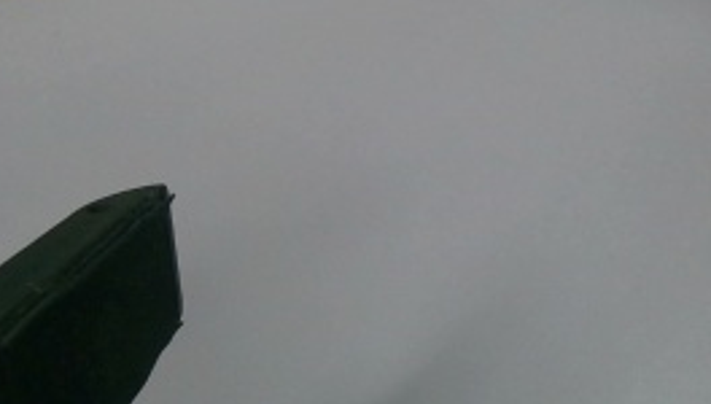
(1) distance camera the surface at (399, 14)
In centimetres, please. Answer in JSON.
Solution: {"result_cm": 29.6}
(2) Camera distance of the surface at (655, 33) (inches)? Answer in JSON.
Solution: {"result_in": 11.0}
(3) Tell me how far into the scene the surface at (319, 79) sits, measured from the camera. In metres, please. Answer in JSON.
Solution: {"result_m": 0.261}
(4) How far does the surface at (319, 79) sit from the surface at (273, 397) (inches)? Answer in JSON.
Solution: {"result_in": 5.7}
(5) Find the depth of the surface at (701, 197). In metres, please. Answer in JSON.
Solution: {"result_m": 0.204}
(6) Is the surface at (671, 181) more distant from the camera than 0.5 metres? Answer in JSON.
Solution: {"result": false}
